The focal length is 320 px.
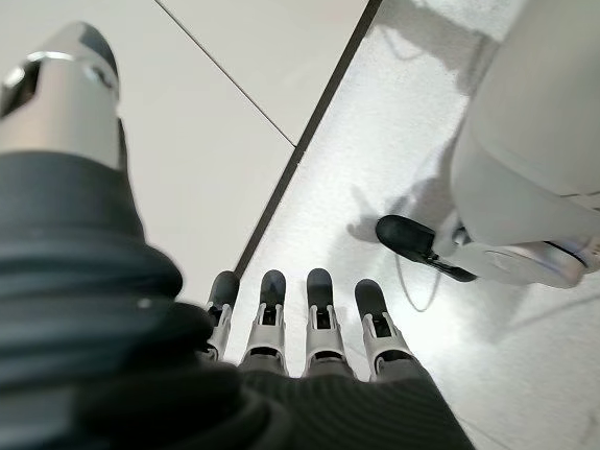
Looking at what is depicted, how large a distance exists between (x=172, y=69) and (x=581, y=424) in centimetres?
75.2

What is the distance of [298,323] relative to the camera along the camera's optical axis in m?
0.66

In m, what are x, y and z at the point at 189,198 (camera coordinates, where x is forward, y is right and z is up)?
(0.441, -0.150, 0.035)

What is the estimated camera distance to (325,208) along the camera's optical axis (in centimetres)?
67.4

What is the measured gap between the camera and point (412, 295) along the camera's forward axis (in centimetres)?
61.7

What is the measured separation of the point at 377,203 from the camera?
2.128 ft

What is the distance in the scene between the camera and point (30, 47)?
234mm

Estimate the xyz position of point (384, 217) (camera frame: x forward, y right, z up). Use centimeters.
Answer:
(61.3, 15.6, 1.4)

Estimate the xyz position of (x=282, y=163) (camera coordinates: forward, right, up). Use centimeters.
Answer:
(61.4, -3.3, 11.6)

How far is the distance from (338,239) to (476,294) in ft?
0.83

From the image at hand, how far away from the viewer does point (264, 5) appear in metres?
0.41

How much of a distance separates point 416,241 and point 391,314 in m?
0.15

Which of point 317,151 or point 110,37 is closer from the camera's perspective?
point 110,37

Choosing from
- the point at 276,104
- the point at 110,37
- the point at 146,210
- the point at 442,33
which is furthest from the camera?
the point at 442,33

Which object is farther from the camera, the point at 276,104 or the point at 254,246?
the point at 254,246

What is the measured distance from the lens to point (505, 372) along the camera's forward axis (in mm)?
570

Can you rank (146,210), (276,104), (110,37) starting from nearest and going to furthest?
(110,37) < (146,210) < (276,104)

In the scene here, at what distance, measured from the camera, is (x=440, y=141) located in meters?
0.63

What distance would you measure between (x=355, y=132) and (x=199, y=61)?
0.39 meters

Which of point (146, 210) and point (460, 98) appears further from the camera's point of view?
point (460, 98)

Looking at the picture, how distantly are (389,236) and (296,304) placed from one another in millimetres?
228

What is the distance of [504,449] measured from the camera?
0.56 metres

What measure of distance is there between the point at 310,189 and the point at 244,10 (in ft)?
1.18
